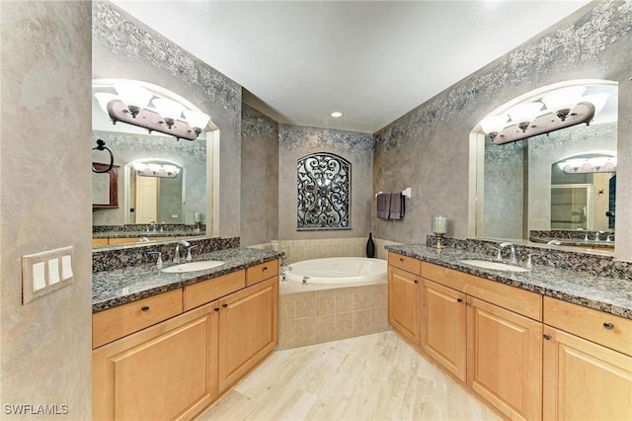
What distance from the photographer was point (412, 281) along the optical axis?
88.7 inches

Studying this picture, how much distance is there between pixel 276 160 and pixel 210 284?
2.31m

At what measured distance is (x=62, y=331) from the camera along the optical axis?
723 mm

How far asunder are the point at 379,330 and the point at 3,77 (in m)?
2.84

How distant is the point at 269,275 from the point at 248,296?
273mm

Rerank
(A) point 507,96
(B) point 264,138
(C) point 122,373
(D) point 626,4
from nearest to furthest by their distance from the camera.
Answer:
(C) point 122,373, (D) point 626,4, (A) point 507,96, (B) point 264,138

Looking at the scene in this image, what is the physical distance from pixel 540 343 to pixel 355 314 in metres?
1.46

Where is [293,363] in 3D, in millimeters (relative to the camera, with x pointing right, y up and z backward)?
(-183, -1257, -2088)

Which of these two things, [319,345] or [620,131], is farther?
[319,345]

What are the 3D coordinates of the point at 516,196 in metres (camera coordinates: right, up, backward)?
(1.68, 0.12, -2.12)

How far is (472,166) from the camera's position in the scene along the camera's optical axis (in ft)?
7.72

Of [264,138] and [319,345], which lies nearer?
[319,345]

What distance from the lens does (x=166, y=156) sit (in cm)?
201

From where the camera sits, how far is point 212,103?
7.30 feet

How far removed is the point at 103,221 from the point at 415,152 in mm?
3065

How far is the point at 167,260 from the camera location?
1889mm

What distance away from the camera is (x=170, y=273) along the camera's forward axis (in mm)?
1524

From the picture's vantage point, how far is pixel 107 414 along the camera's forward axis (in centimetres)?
106

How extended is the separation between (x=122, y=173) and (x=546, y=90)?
9.90 feet

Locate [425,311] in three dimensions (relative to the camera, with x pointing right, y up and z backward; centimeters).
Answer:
(90, -84, -210)

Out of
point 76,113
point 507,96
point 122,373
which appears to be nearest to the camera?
point 76,113

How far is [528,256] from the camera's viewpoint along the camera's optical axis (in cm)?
182
